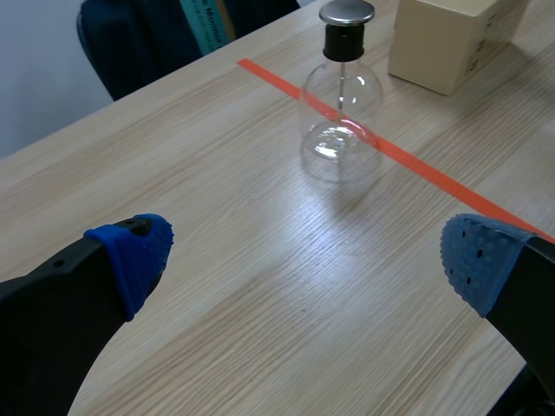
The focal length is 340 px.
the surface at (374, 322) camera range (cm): 29.0
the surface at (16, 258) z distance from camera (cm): 37.5
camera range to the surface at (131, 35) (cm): 57.1
